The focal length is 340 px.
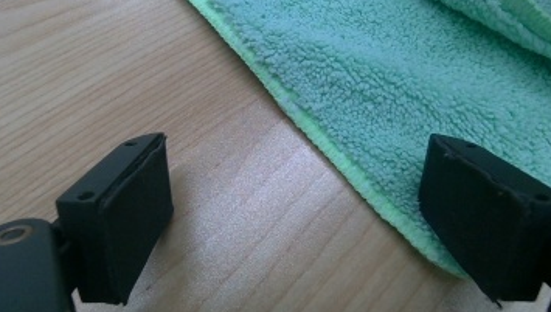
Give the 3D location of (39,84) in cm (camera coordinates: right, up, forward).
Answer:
(-8.5, 2.6, 12.0)

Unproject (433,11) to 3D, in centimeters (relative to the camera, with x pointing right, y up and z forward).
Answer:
(5.9, 5.4, 12.5)

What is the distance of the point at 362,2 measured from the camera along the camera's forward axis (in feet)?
0.409

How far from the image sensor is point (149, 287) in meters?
0.094

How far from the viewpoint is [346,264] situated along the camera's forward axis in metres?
0.098

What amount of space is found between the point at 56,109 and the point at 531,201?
5.38 inches

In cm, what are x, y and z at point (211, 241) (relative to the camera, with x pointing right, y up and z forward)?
(-1.9, -2.5, 10.0)

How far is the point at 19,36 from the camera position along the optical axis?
5.05 inches

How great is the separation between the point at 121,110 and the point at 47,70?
0.113 feet

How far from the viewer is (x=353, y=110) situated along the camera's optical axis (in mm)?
101

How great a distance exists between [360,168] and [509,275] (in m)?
0.042

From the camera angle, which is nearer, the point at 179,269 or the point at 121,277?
the point at 121,277

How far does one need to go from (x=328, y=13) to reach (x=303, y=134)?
48 millimetres

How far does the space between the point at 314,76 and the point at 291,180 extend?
3.3 centimetres

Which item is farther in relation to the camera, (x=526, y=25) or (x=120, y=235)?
(x=526, y=25)

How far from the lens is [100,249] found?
0.063m

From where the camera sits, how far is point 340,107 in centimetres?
10.2

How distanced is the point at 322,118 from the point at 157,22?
0.263 ft

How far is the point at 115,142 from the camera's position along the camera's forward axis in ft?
0.366

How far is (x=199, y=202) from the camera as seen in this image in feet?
0.343

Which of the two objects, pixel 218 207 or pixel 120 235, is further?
pixel 218 207
